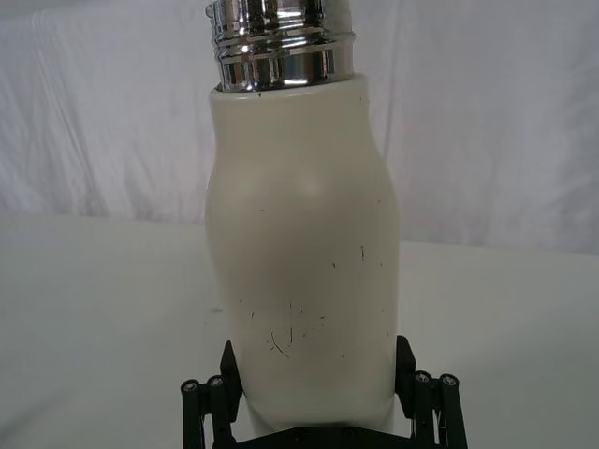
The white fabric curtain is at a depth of 0.397 metres.
